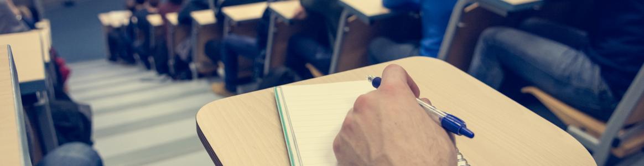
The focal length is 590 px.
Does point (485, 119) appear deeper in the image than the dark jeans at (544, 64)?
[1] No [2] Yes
1

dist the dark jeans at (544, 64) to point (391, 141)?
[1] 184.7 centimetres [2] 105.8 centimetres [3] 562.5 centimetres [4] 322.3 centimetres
2

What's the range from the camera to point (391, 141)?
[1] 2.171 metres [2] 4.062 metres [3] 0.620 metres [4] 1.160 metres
4

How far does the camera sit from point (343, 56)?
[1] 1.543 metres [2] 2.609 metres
2

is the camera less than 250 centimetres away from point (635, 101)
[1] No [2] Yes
2

